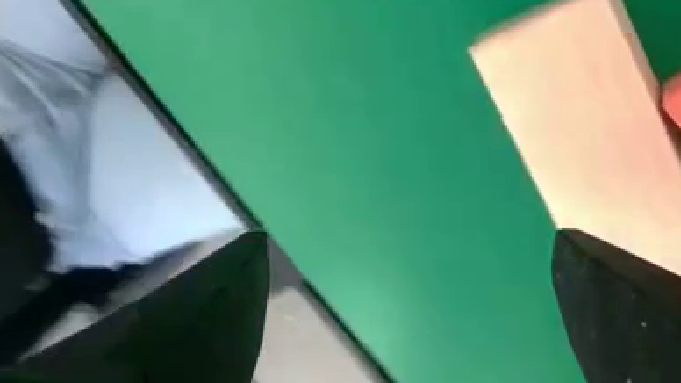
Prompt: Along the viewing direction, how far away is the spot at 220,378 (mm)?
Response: The spot at 220,378 sits about 81 mm away.

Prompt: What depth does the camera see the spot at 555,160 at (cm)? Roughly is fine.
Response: Depth: 12 cm.

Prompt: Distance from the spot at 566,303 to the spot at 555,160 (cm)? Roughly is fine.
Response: That's roughly 3 cm.

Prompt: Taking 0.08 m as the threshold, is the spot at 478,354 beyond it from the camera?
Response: Yes.

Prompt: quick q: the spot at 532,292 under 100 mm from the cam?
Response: No.

